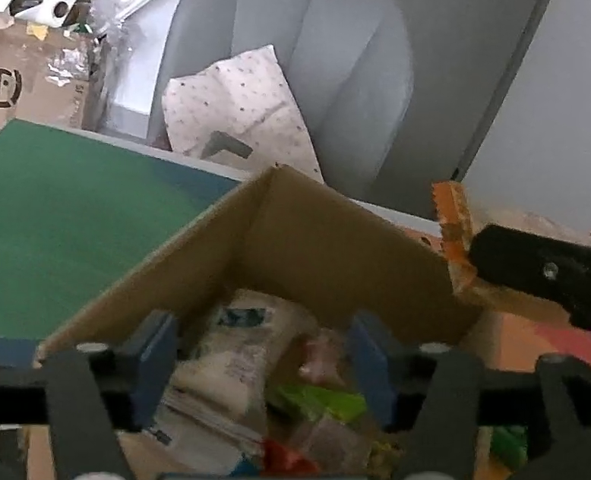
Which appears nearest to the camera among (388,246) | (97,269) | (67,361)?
(67,361)

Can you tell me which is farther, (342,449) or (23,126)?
(23,126)

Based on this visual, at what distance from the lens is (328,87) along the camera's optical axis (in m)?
1.067

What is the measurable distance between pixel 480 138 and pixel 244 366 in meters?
2.033

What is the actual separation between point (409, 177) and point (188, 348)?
6.491 ft

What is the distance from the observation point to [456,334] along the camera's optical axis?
325mm

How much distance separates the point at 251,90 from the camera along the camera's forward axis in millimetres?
1000

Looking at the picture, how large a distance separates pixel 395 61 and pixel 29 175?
2.591 ft

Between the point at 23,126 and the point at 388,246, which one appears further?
the point at 23,126

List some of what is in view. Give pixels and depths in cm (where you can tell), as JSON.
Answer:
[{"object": "white packet", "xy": [224, 366], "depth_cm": 25.0}, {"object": "red wrapper", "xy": [284, 456]}, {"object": "taped carton", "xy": [36, 85], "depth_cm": 156.6}, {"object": "open cardboard box", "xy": [310, 227], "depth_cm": 33.3}, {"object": "grey armchair", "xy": [310, 62], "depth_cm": 105.9}]

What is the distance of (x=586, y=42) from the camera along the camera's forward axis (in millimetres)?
1553

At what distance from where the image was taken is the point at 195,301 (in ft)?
1.007

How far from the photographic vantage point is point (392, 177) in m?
2.191

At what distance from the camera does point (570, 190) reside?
152.1cm

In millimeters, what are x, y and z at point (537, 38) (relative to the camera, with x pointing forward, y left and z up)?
(1839, -896, 716)

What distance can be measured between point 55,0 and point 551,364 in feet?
5.732

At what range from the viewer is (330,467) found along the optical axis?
23.6 cm

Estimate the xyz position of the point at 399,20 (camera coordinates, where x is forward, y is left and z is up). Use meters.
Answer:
(1.024, -0.206, 0.420)
